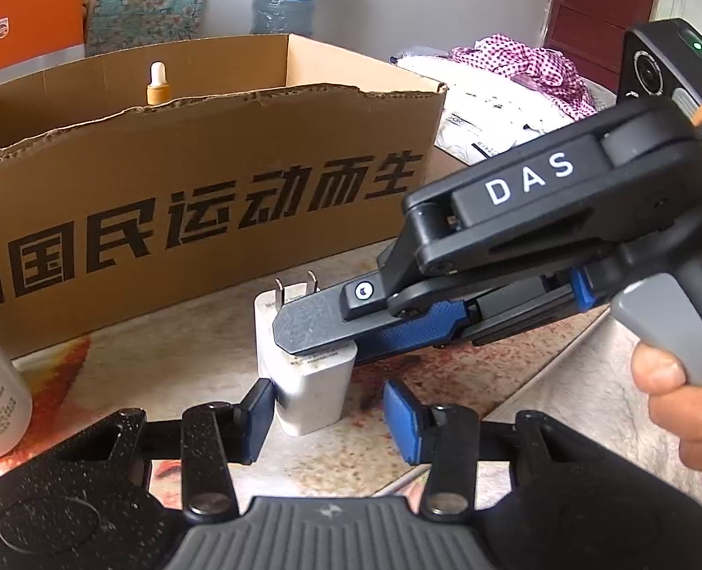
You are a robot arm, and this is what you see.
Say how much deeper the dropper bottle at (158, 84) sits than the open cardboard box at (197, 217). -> About 3.3 in
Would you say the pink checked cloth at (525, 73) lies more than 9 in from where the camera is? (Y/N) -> Y
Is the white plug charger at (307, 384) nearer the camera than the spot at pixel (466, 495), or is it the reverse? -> The spot at pixel (466, 495)
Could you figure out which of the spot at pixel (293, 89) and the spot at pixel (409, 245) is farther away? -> The spot at pixel (293, 89)
